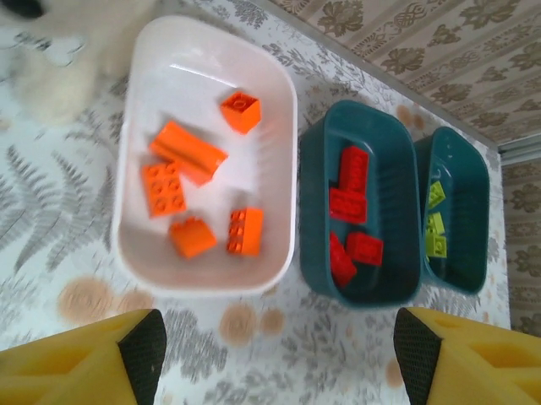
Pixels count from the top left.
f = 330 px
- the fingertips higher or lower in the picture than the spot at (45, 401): higher
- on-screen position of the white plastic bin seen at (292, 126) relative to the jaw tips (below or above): above
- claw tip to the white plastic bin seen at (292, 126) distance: 27.7 centimeters
